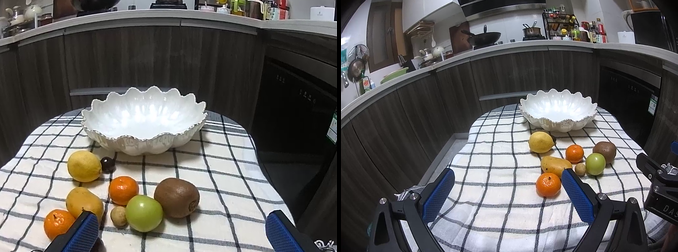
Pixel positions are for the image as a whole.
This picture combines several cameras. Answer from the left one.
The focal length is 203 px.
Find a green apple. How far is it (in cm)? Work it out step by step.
Position in the image: (143, 213)
Endpoints: (126, 205), (160, 222)
Span in the image = sqrt((160 - 126)^2 + (222 - 205)^2) = 38 px
True span: about 4.8 cm
Distance = focal length * true span / span in the image = 203 * 4.8 / 38 = 25.6 cm
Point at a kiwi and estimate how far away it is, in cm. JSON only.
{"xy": [177, 197], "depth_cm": 25.8}
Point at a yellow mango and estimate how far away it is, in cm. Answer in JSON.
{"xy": [84, 203], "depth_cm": 24.2}
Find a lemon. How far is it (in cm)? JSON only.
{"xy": [84, 166], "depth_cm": 30.3}
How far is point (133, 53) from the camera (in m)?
0.86
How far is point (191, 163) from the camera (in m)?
0.39
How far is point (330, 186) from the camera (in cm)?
40.2
